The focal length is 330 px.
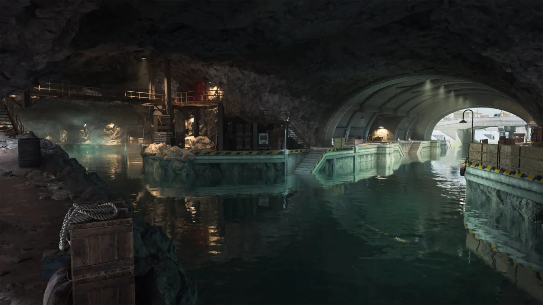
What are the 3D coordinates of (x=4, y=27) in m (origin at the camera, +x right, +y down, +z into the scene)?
(-7.99, -3.75, 10.01)

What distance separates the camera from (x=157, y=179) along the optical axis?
942 inches

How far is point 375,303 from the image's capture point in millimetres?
7262

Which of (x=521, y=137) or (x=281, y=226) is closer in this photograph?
(x=281, y=226)

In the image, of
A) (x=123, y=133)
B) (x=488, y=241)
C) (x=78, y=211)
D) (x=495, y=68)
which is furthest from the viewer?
(x=123, y=133)

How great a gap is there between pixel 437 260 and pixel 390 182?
14.1 m

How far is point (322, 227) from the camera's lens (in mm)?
12539

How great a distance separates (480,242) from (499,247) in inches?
21.1

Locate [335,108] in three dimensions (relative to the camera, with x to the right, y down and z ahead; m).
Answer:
(7.11, -4.96, 37.41)

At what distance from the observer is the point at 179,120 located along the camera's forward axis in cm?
3981

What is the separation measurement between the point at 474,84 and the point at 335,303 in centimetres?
3805

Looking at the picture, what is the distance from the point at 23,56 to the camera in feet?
37.6

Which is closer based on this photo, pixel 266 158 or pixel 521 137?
pixel 266 158

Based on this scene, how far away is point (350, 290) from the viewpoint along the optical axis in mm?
7816

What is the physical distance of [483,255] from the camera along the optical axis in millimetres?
9797

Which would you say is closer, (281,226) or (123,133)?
(281,226)

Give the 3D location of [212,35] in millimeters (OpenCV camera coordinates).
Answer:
(-4371, -8777, 24938)

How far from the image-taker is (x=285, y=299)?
7406 mm

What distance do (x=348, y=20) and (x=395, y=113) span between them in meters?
29.8

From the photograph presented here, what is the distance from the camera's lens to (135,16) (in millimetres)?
20797

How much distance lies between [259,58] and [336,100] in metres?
11.0

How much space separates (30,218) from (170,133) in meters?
23.6

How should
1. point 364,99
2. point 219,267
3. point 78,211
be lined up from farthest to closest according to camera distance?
point 364,99 > point 219,267 > point 78,211
